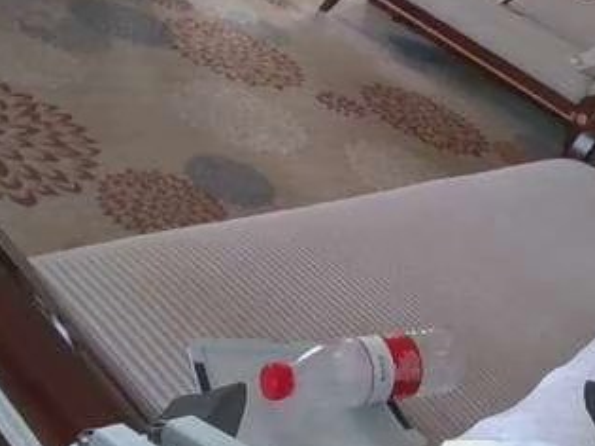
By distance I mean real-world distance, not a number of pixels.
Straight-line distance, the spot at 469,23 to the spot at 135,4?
1.38 metres.
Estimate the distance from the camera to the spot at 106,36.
2.43 metres.
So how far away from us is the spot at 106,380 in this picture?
0.46 metres.
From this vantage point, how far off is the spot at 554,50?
3.11 metres.
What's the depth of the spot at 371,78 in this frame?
3.10 metres.
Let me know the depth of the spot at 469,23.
3.17 metres.
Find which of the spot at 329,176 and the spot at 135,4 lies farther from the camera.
The spot at 135,4.
